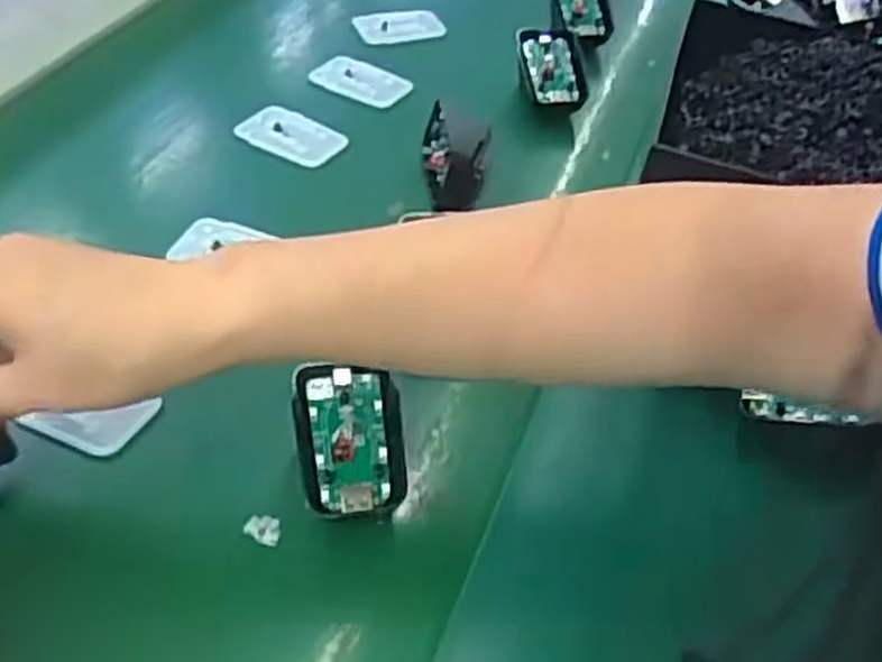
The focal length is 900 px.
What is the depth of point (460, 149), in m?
0.544
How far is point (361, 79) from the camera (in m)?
0.647
